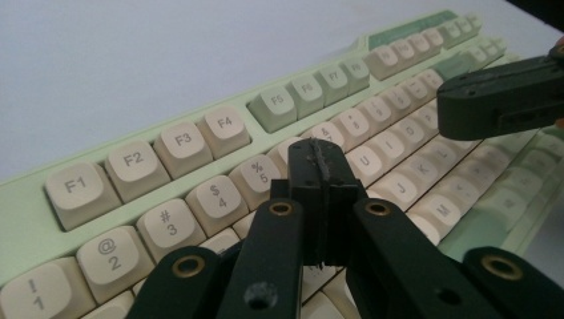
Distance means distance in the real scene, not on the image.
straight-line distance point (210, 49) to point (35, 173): 0.141 m.
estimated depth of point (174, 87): 0.180 m.
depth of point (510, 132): 0.123 m.
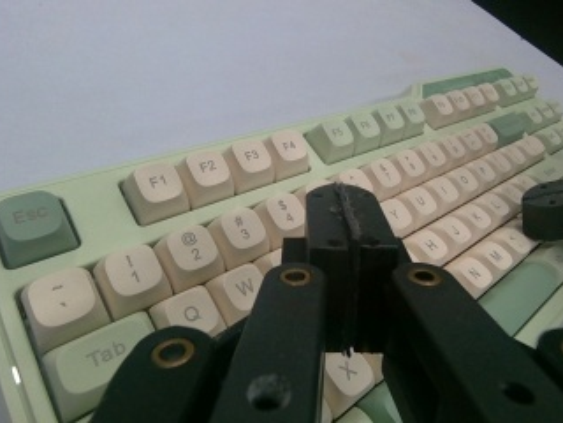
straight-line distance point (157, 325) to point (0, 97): 0.151 m.
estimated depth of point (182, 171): 0.140 m.
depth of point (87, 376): 0.096 m.
